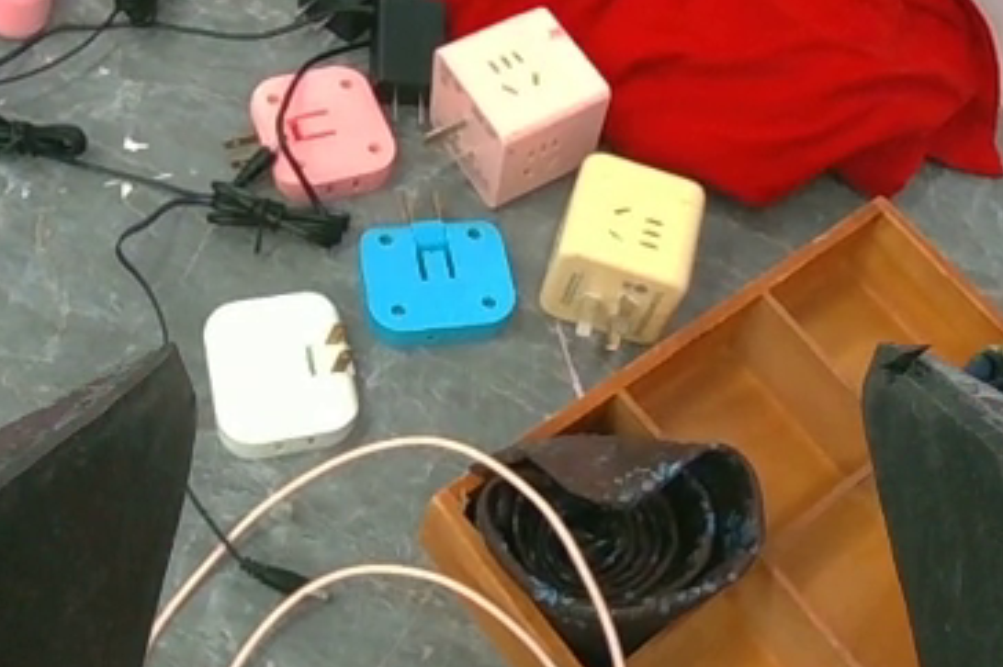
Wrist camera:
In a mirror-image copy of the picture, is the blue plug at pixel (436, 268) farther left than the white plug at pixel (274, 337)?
yes

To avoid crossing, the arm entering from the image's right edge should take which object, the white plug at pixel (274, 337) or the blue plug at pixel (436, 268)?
the blue plug

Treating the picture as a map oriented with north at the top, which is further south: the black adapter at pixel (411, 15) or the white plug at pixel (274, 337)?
the white plug

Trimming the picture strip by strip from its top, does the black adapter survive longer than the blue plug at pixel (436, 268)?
no

